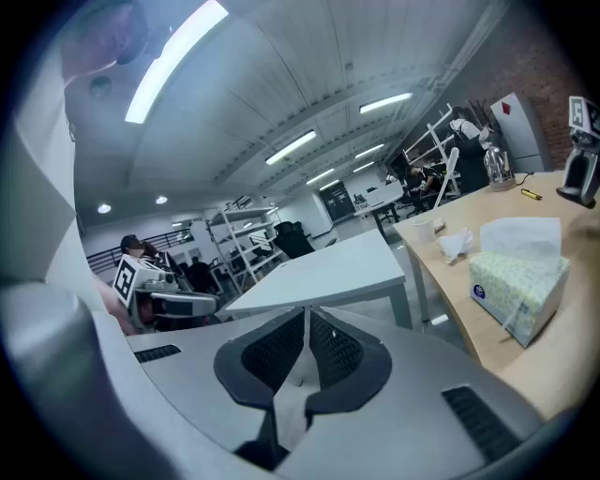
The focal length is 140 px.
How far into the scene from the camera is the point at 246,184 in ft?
13.63

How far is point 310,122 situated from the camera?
2510 millimetres

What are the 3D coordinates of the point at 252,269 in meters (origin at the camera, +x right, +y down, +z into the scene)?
(-1.056, 0.592, 2.624)

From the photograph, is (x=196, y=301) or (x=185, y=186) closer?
(x=196, y=301)

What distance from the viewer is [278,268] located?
1042 mm

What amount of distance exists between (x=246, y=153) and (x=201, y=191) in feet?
5.03

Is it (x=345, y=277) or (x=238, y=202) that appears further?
(x=238, y=202)

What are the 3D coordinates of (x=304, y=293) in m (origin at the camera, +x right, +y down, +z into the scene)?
(-0.010, 0.195, 0.486)

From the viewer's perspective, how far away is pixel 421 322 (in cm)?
80.6

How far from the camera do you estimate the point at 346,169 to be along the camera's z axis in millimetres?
5391

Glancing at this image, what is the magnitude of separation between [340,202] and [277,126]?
4118 mm

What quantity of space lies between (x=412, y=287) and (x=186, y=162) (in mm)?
3875

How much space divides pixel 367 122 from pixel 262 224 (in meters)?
4.08

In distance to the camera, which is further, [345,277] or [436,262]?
[345,277]

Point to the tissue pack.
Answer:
[518,277]

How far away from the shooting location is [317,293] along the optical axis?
447 mm

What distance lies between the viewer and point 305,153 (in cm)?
392.0

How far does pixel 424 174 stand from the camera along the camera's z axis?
2264mm
